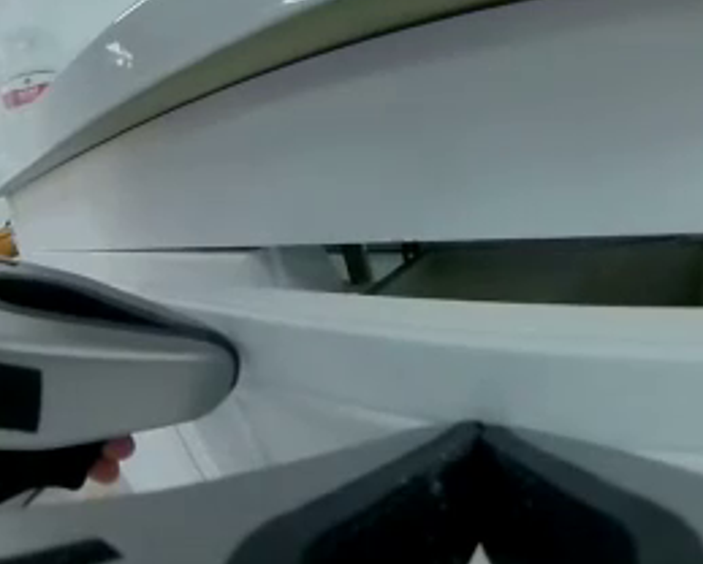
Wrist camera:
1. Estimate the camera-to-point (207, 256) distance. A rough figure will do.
28 cm
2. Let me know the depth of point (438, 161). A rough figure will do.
15 cm
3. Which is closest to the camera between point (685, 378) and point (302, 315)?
Point (685, 378)
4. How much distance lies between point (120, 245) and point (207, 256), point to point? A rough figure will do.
14 cm
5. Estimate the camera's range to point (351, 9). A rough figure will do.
12 cm
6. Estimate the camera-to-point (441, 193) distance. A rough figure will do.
16 cm
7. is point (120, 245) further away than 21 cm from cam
Yes
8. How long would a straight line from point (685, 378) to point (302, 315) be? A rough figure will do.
11 cm
